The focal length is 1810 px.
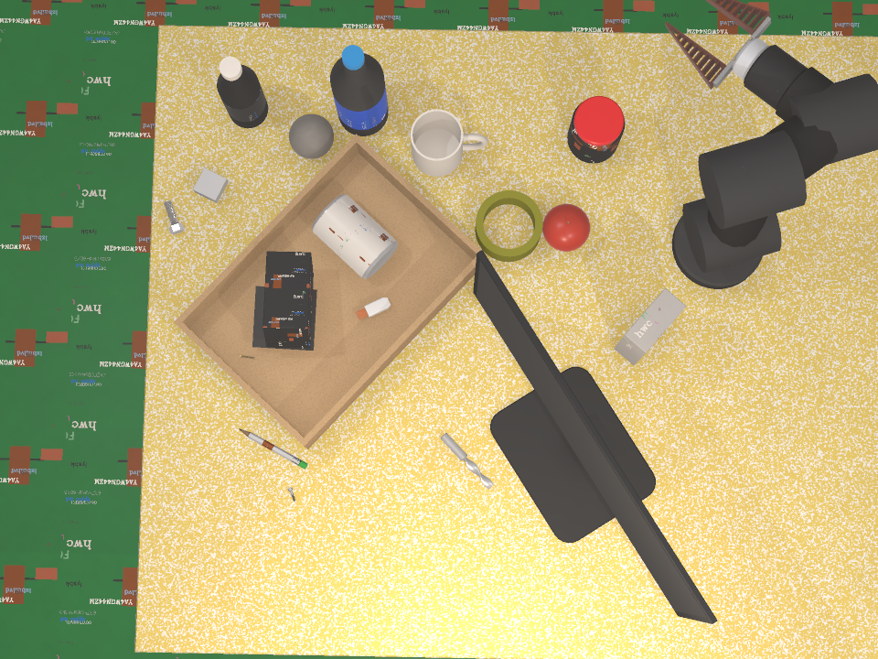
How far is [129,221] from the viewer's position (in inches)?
141.44

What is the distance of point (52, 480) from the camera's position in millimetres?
3527

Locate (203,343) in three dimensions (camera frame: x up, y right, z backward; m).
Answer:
(-0.020, -0.338, -2.595)

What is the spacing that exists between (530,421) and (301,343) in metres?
0.35

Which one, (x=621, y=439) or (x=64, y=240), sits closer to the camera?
(x=621, y=439)

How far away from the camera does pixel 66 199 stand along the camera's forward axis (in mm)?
3599

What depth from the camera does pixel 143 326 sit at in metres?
3.56

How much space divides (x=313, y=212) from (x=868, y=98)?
83.3 centimetres

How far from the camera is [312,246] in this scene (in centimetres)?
268.6

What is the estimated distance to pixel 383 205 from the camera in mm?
2693

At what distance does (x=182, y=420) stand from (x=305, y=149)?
0.44 metres

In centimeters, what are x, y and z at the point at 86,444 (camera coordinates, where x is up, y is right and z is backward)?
(-22.4, -68.9, -353.6)

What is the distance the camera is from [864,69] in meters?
2.72

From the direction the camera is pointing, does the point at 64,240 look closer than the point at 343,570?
No

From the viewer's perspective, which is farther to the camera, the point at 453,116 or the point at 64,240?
the point at 64,240

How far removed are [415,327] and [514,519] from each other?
317 mm

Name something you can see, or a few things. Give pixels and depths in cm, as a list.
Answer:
- bolt (173,219): 268.1 cm
- pencil (275,448): 264.2 cm

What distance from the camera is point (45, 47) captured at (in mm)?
3639
